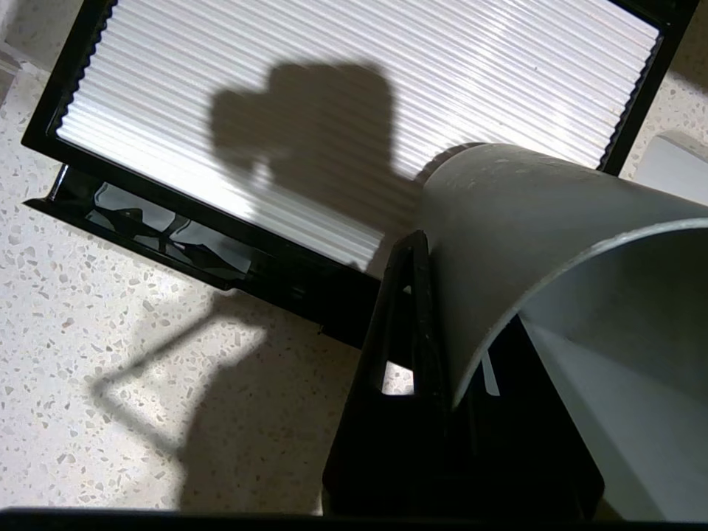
Measure how much further back the spot at pixel 325,258 is relative to the cup seen at 589,243. Measure in inches. Round it. 5 in
Compute the depth of the spot at pixel 453,51 in camera coordinates. Measure in inches. Round it. 7 in
Which object, the spot at pixel 636,308 or the spot at pixel 167,455, has more distance to the camera? The spot at pixel 167,455
I need to know: is the spot at pixel 159,355 nearer the camera than the spot at pixel 386,111 is? (yes/no) No
Estimate the camera's range to the spot at pixel 265,453. Measure in inches. Round it. 10 in
Can you estimate how far the cup seen at 589,243 is from the spot at pixel 265,453? Measure in inches. Round it. 9 in
How far from the spot at pixel 453,51 is the spot at pixel 167,455? Measure in inches. Round it. 10 in
